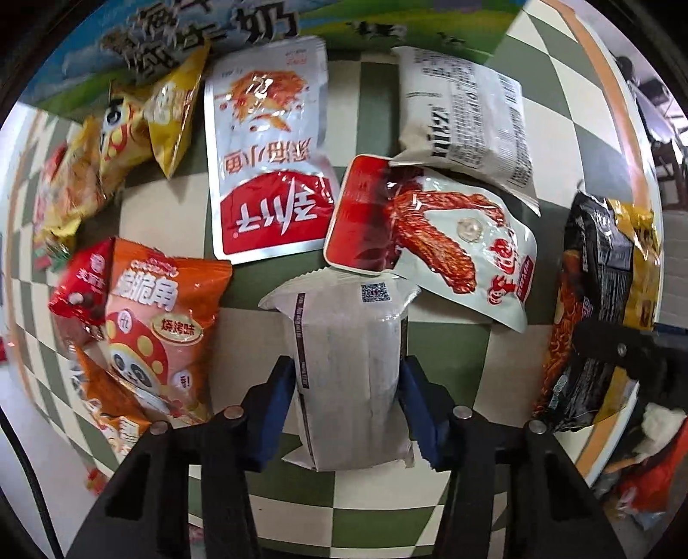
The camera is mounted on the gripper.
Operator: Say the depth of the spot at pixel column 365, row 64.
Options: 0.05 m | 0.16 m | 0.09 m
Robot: 0.16 m
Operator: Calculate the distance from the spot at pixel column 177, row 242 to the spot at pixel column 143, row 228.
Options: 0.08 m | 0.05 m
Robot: 0.05 m
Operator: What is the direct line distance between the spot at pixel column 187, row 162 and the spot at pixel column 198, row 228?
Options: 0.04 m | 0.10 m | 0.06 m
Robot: 0.06 m
